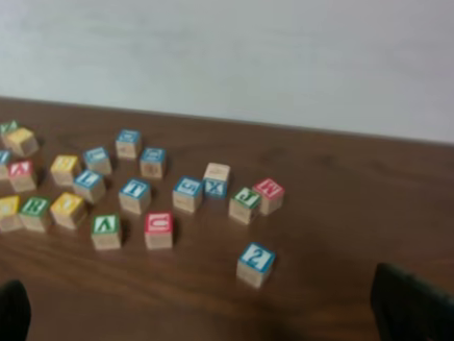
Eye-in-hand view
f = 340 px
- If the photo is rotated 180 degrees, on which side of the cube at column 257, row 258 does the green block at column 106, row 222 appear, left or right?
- right
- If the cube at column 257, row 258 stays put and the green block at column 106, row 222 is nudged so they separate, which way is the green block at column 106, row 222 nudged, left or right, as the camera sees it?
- left
